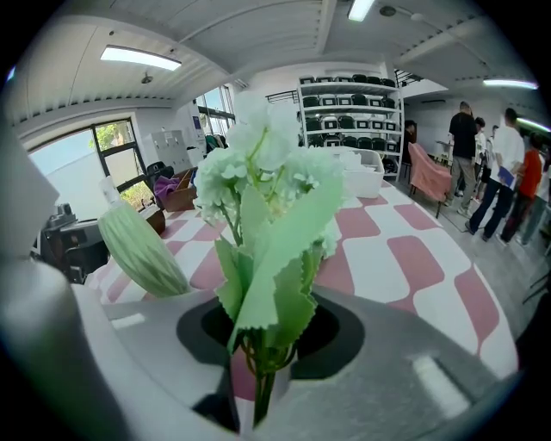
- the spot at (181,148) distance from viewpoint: 100.1 inches
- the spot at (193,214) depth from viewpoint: 13.4 inches
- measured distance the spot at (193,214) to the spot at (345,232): 14.9 inches
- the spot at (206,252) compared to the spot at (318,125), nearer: The spot at (206,252)
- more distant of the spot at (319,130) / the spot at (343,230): The spot at (319,130)
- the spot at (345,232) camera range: 7.0 inches
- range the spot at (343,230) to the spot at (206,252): 8.7 inches
